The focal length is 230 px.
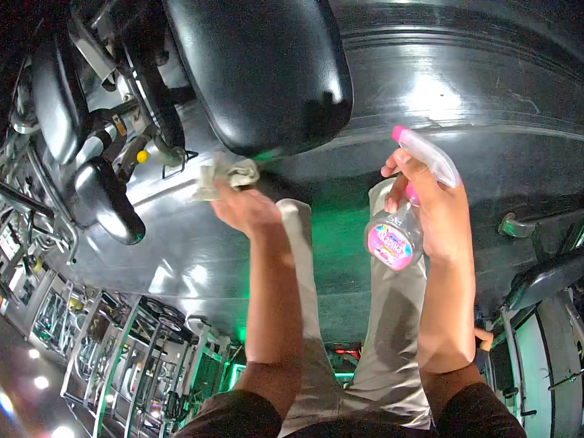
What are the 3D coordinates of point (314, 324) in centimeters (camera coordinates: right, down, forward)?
(5.8, 28.6, 55.7)

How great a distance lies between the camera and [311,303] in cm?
59.9

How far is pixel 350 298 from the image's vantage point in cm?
140.8

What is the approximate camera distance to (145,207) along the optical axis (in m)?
1.181

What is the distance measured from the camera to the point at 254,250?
0.337 meters

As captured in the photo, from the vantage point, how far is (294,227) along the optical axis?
777 mm

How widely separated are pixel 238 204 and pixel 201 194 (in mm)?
86

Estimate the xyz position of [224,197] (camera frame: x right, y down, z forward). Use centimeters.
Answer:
(-11.1, -3.6, 35.6)

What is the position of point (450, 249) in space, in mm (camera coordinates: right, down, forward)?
(156, 29, 180)

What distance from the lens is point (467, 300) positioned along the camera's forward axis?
0.643 feet

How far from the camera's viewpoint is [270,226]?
0.340 m

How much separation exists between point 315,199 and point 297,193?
0.078 metres

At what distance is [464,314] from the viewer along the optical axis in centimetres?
20.2

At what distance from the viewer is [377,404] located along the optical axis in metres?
0.335
